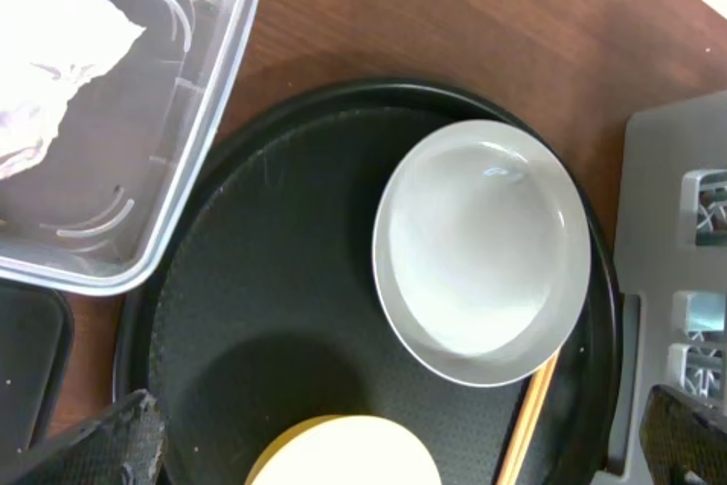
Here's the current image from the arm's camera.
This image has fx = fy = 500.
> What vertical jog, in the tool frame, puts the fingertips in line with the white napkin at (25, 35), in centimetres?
5.8 up
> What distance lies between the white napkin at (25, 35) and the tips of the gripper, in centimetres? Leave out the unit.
25.0
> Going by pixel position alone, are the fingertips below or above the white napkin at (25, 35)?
below
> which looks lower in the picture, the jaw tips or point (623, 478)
point (623, 478)
